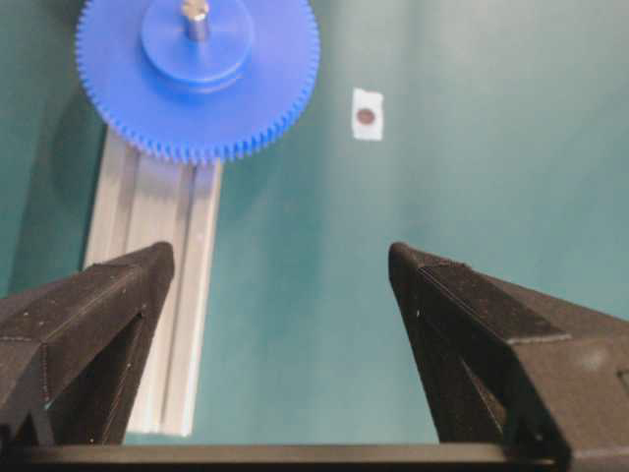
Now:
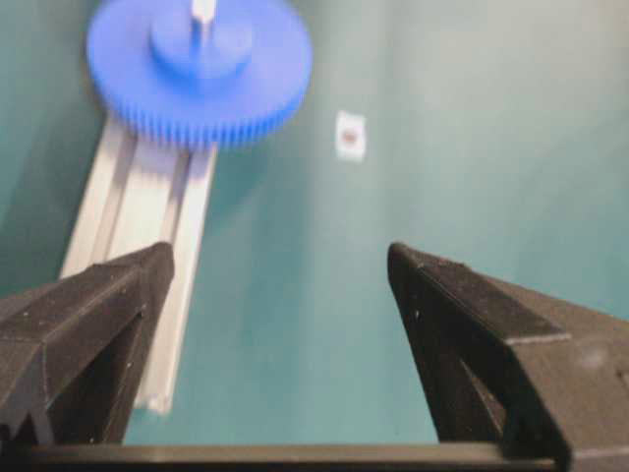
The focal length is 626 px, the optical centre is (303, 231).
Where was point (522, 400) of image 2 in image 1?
on the gripper
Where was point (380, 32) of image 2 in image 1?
out of view
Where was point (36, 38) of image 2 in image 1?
[28, 25]
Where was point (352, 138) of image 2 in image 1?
[368, 118]
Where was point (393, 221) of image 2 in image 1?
[410, 216]
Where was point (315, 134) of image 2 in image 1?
[328, 118]
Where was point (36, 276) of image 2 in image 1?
hidden
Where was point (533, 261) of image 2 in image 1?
[556, 251]
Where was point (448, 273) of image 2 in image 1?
on the gripper
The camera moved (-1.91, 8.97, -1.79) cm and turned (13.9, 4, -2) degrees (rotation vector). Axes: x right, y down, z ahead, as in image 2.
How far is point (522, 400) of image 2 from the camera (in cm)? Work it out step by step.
Match in image 1: it moves with the camera, so can't triangulate
Depth by eye ≈ 9.5 cm
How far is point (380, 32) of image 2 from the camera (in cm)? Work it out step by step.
Match in image 1: out of view, so can't triangulate
Depth by eye ≈ 47.9 cm
